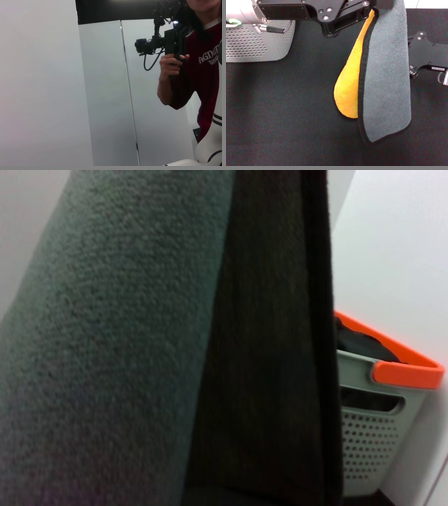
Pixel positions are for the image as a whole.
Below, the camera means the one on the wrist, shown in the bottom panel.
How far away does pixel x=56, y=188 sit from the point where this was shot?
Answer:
roughly 0.633 metres
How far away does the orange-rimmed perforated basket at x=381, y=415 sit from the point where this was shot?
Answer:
roughly 0.494 metres
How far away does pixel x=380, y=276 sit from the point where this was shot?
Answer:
roughly 0.668 metres
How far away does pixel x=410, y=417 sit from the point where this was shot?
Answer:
roughly 0.516 metres
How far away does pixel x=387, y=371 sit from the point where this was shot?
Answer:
roughly 0.456 metres
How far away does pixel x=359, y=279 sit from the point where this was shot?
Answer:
roughly 0.710 metres
